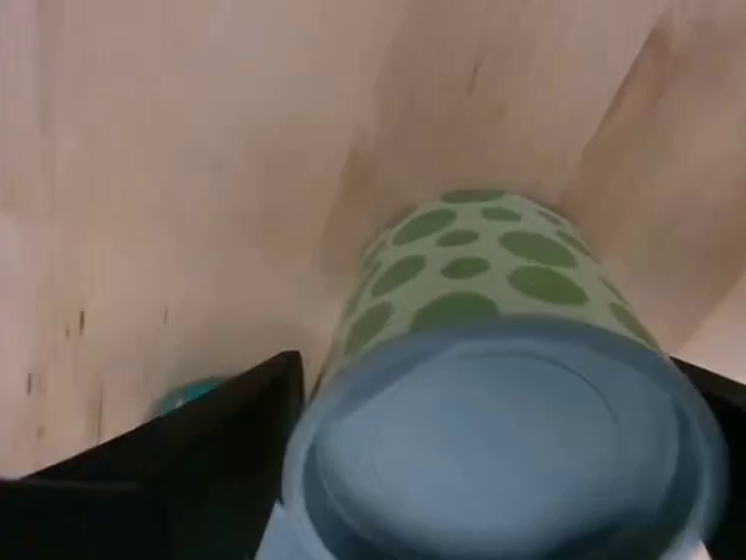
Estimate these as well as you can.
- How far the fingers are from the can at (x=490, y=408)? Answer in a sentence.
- The distance separating the can at (x=490, y=408) from the fingertips is 1.4 inches.
